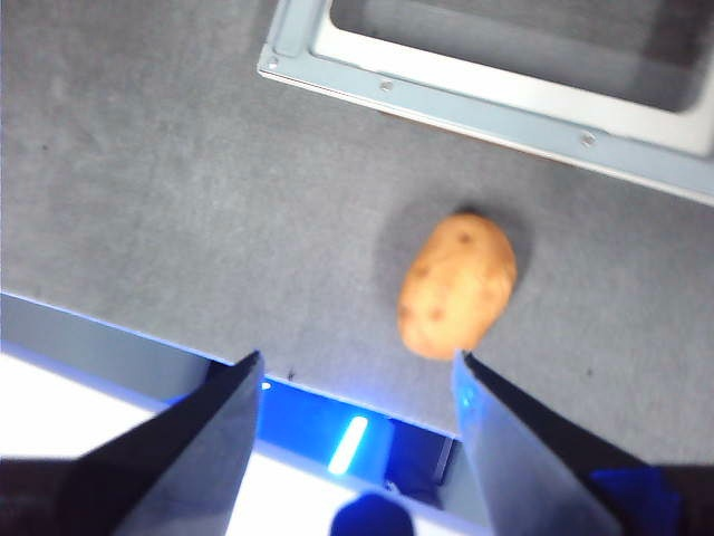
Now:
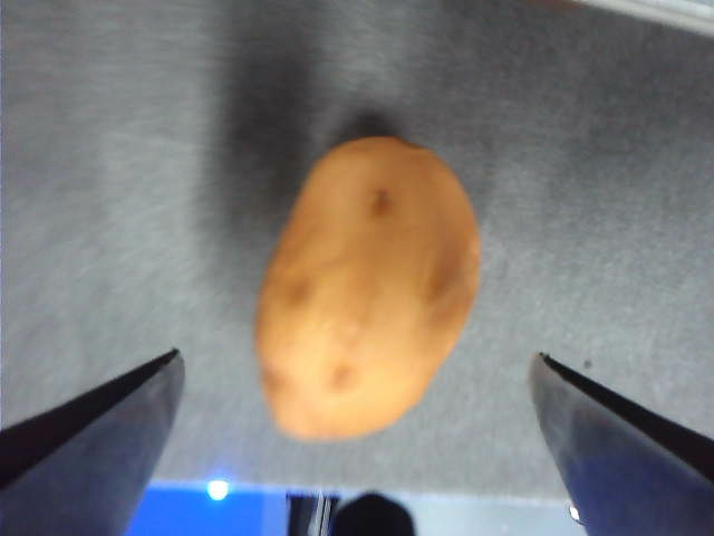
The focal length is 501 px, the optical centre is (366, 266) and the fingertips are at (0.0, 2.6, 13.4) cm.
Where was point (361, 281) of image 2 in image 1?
[451, 268]
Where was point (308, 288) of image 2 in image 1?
[426, 270]
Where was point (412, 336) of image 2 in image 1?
[472, 298]
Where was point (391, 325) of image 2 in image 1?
[463, 290]
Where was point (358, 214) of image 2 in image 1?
[454, 241]
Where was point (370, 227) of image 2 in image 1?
[459, 247]
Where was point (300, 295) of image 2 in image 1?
[422, 273]
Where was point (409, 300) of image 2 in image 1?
[473, 280]
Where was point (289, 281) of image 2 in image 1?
[418, 267]
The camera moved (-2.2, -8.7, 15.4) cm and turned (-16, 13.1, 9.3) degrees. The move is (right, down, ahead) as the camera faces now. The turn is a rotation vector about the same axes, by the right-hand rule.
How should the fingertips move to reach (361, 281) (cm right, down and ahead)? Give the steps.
Match in image 1: (451, 268)
Lens distortion: small
With the camera's turn undone = (451, 268) rotated by (16, -13.1, -9.3) degrees = (324, 120)
Disparity in y = 120 - 281 = -161 px
Pixels from centre = 120 - 266 = -146 px
Depth = (focal length * move down - pixels from centre * move ahead) / disparity = (501 * (-8.7) - (-146) * 15.4) / (-161) = (-4358.7 - (-2248.4)) / (-161) = -2110.3 / (-161) = 13.1 cm
Right of the camera = (x - centre x) * depth / focal length = (361 - 366) * 13.1 / 501 = -0.1 cm
Down from the camera = (y - centre y) * depth / focal length = (281 - 266) * 13.1 / 501 = 0.4 cm
Offset = (right, down, depth) - fingertips = (-0.1, 0.4, 13.1) - (0.0, 2.6, 13.4) = (-0.1, -2.2, -0.3) cm
Would closing now pinch that exact spot? no
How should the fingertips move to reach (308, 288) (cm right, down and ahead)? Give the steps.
Match in image 1: (426, 270)
Lens distortion: small
With the camera's turn undone = (426, 270) rotated by (16, -13.1, -9.3) degrees = (299, 126)
Disparity in y = 126 - 288 = -162 px
Pixels from centre = 126 - 266 = -140 px
Depth = (focal length * move down - pixels from centre * move ahead) / disparity = (501 * (-8.7) - (-140) * 15.4) / (-162) = (-4358.7 - (-2156)) / (-162) = -2202.7 / (-162) = 13.6 cm
Right of the camera = (x - centre x) * depth / focal length = (308 - 366) * 13.6 / 501 = -1.6 cm
Down from the camera = (y - centre y) * depth / focal length = (288 - 266) * 13.6 / 501 = 0.6 cm
Offset = (right, down, depth) - fingertips = (-1.6, 0.6, 13.6) - (0.0, 2.6, 13.4) = (-1.6, -2.0, 0.2) cm
Would closing now pinch that exact spot? maybe
